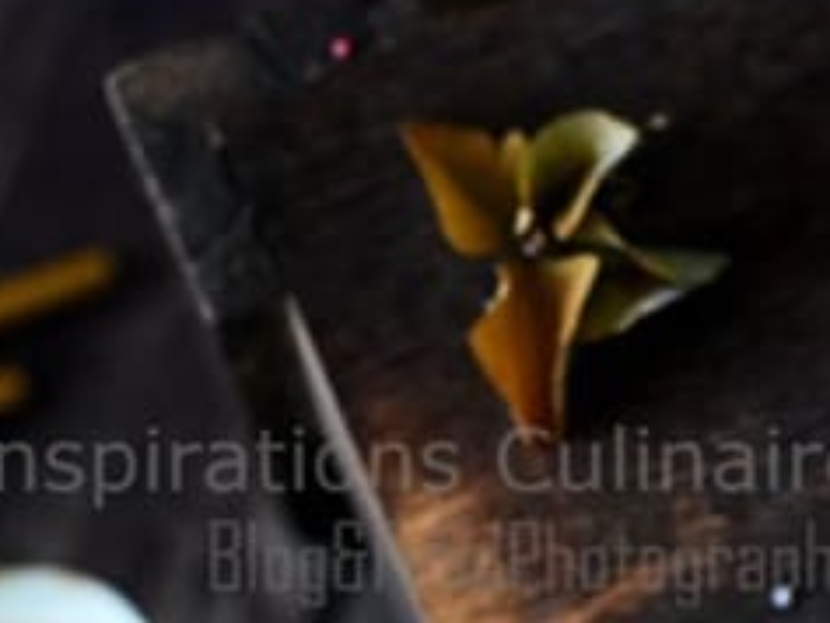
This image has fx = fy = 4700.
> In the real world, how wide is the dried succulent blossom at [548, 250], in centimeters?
Around 3.2 cm across.
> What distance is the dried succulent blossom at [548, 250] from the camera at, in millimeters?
Around 499 mm.
